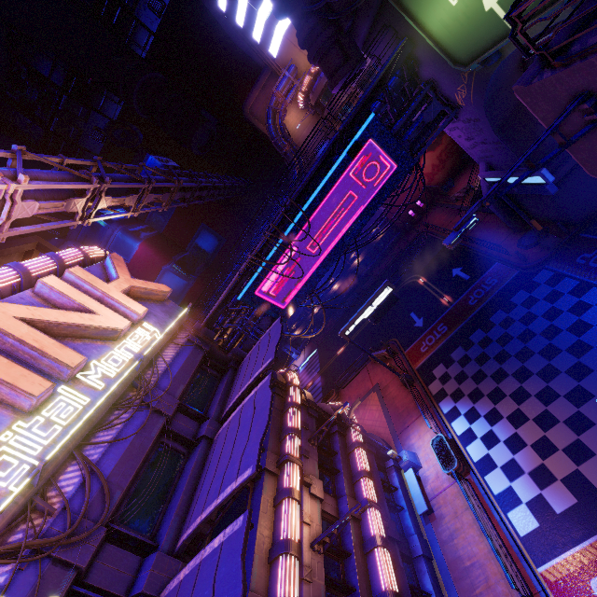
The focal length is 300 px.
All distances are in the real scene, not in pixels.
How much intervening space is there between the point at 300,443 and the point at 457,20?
783 inches

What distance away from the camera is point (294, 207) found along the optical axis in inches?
741

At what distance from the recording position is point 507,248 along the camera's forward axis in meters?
23.4

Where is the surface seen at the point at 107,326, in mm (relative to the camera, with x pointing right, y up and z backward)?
(-7135, -1029, -11164)

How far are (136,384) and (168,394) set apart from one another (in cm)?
157

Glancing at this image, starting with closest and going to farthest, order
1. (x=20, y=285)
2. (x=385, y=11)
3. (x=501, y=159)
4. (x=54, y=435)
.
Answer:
(x=54, y=435) → (x=20, y=285) → (x=385, y=11) → (x=501, y=159)

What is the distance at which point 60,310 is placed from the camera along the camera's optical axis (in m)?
10.4

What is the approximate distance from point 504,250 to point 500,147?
27.4 feet

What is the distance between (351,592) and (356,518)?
278 centimetres

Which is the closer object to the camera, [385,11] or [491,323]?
[385,11]

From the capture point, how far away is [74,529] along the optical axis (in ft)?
23.3

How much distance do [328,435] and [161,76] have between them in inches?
2397

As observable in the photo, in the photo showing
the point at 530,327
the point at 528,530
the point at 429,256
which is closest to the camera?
the point at 528,530

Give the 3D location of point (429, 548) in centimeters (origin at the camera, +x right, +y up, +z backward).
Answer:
(667, -1275, -1520)

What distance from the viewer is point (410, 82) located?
55.5ft

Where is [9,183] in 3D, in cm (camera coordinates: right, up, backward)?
(-983, 392, -1016)

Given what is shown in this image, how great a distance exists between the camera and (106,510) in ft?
25.7

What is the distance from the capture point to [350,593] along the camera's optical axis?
37.0 feet

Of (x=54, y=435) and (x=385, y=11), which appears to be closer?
(x=54, y=435)

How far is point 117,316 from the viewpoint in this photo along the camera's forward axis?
11.8 m

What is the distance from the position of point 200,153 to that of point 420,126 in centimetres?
4367

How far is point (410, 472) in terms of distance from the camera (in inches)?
704

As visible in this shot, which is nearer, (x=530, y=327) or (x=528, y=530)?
(x=528, y=530)
